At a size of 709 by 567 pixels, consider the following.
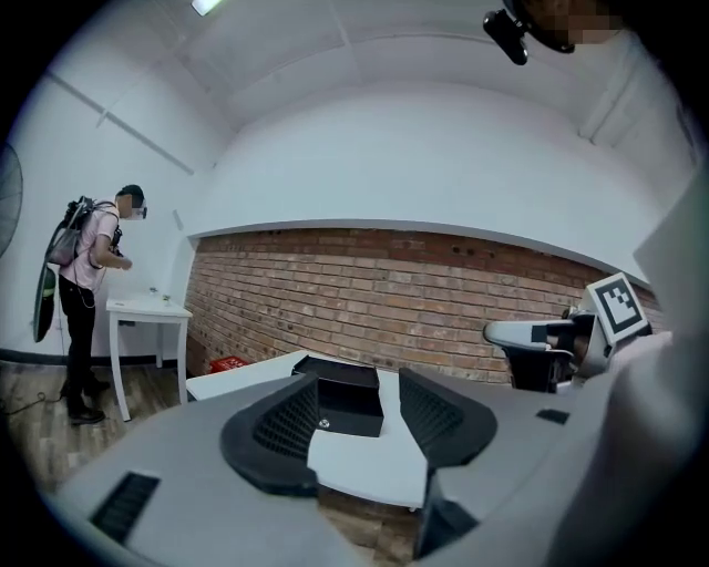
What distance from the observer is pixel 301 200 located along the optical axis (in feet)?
2.81

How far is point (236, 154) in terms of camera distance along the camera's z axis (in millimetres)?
1281

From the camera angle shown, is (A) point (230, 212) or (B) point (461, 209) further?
(A) point (230, 212)

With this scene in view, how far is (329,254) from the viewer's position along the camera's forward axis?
2.985ft

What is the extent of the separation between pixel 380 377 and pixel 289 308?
60.9 centimetres

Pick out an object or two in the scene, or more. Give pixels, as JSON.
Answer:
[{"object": "small knob", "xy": [322, 422]}]

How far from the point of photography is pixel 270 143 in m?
1.11

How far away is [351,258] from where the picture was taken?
87.0 cm

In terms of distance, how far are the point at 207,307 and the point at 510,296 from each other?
6.811 feet

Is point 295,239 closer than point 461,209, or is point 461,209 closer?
point 461,209

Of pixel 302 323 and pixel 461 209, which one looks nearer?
pixel 461 209

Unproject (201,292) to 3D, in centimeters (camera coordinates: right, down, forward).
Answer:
(-143.8, 7.3, 120.7)

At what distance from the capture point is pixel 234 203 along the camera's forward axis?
1.06 meters

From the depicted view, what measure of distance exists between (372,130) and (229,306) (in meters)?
1.57

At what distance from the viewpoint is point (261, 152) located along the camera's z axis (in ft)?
3.67

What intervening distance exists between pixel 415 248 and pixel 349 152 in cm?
70.4

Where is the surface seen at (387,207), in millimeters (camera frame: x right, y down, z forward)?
(137, -355, 717)

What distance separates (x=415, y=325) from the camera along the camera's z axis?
730 mm
